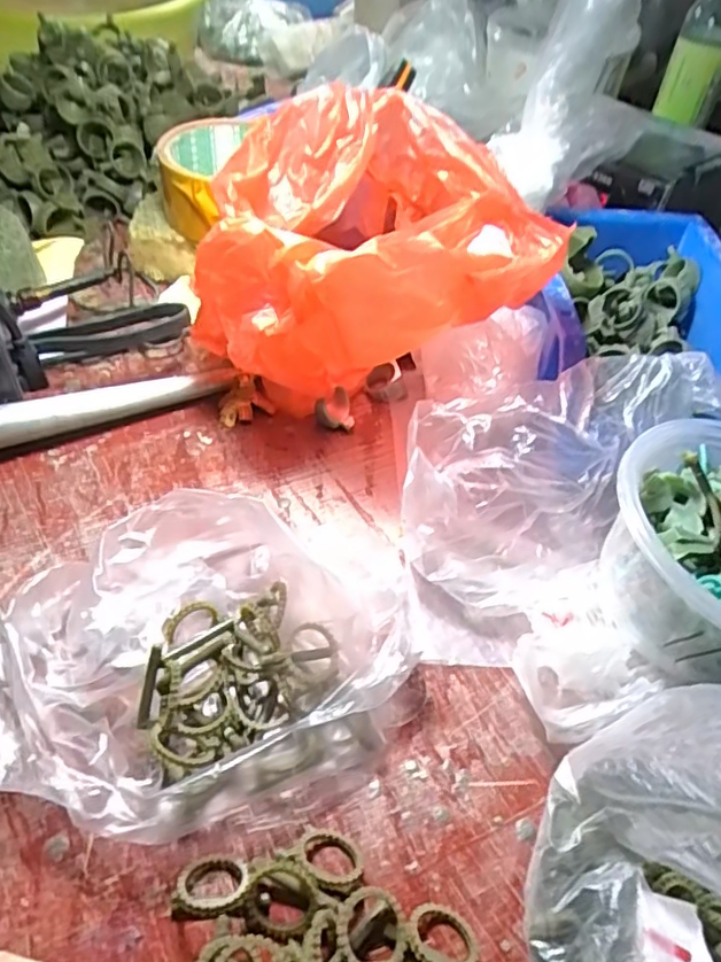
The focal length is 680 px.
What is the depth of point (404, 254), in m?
0.301
